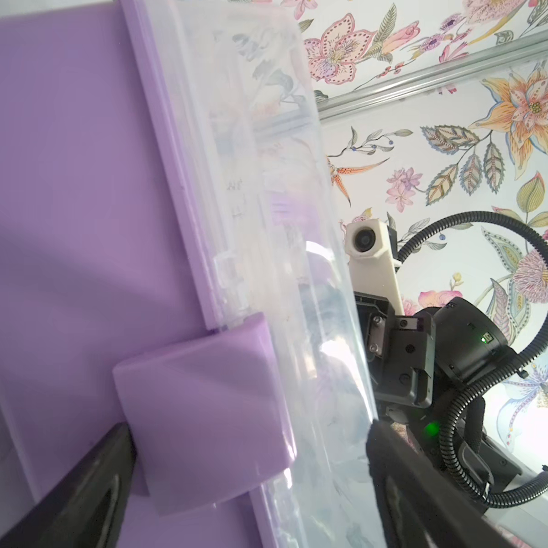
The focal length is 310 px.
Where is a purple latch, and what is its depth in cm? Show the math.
Location: (203, 416)
Opposite edges: (134, 442), (283, 395)
Apparent size = √((283 - 134)² + (442 - 395)²) = 156 px
True size ≈ 4.4 cm
Distance = focal length · true size / apparent size = 310 · 4.4 / 156 = 8.7 cm
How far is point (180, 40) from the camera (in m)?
0.09
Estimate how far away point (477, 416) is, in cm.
27.8
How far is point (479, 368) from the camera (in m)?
0.27
